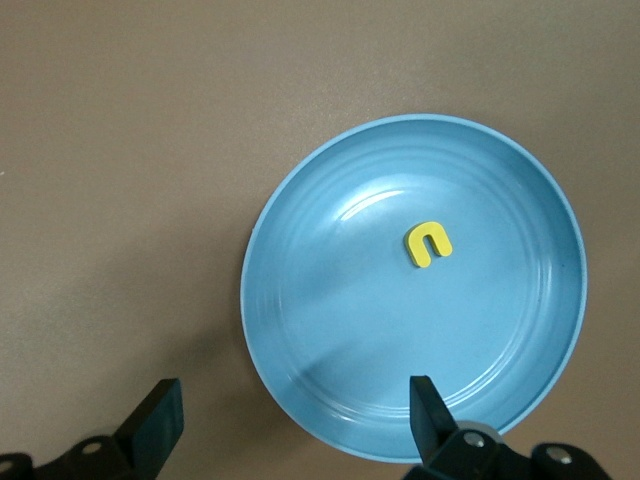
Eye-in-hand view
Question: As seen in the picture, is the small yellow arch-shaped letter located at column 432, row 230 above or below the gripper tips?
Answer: above

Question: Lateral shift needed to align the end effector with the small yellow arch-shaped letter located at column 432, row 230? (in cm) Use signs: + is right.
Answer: 7.5

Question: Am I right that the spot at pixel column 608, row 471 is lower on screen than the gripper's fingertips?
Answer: yes

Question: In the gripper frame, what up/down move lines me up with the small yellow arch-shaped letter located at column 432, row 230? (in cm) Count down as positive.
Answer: -5.9

